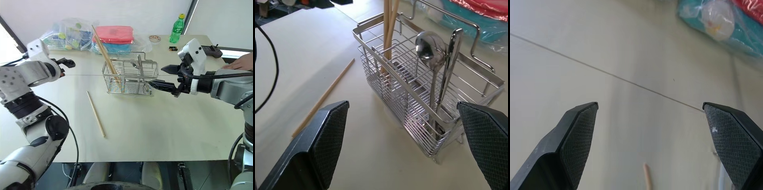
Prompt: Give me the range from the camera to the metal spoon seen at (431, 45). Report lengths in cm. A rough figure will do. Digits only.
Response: 18

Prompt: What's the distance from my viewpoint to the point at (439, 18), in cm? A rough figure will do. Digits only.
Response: 45

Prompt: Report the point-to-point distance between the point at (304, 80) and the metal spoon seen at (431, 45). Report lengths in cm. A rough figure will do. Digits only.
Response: 33

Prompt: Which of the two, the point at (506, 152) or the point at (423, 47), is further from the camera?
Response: point at (423, 47)

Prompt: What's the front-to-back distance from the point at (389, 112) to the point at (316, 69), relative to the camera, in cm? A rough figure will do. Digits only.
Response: 10

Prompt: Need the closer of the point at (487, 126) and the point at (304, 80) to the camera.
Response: point at (487, 126)

